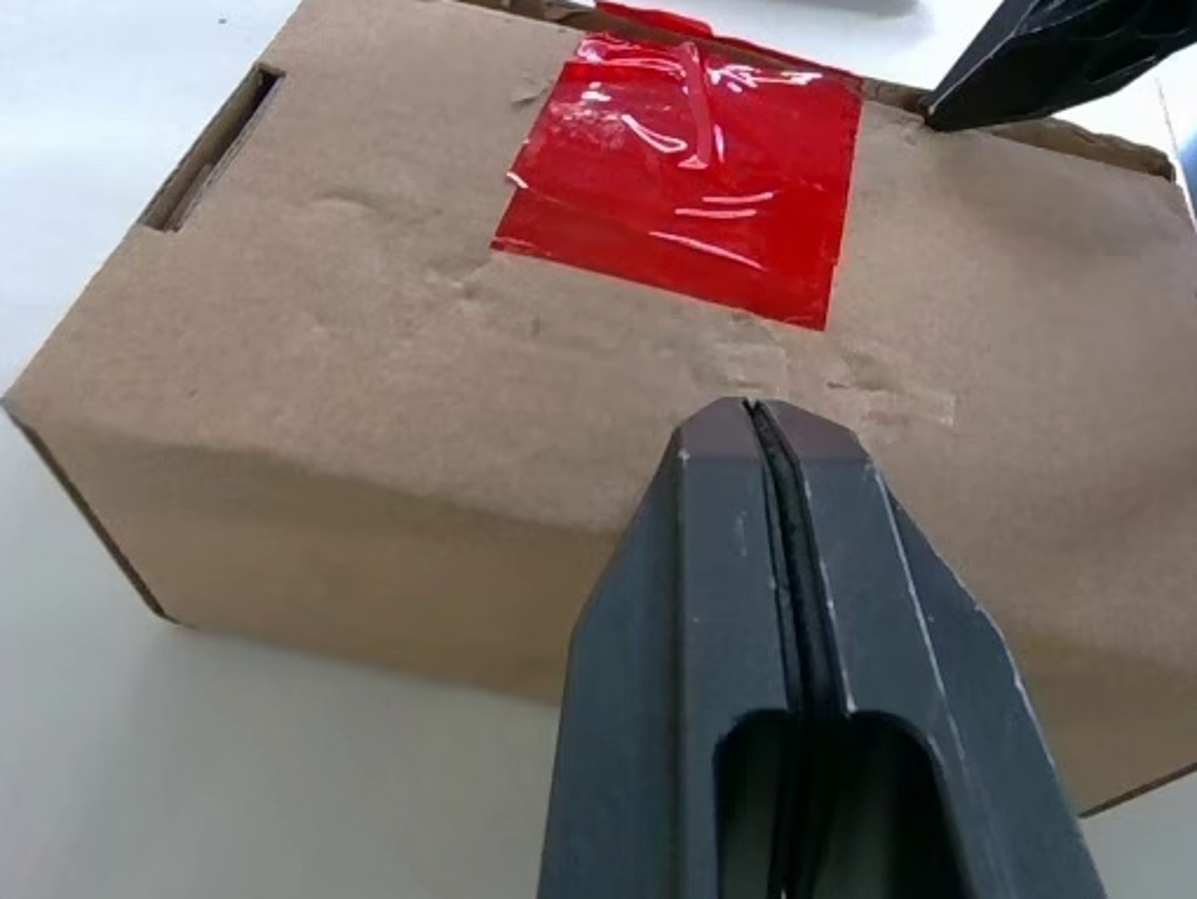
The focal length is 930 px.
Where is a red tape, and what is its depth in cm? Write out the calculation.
Position in the image: (686, 170)
Edge pixels: (535, 130), (845, 205)
Span in the image = sqrt((845 - 535)**2 + (205 - 130)**2) = 319 px
Real span ~ 4.9 cm
Distance from the camera = focal length * real span / span in the image = 930 * 4.9 / 319 = 14.3 cm
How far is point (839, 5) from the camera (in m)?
0.274
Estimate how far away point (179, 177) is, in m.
0.119
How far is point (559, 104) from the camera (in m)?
0.143
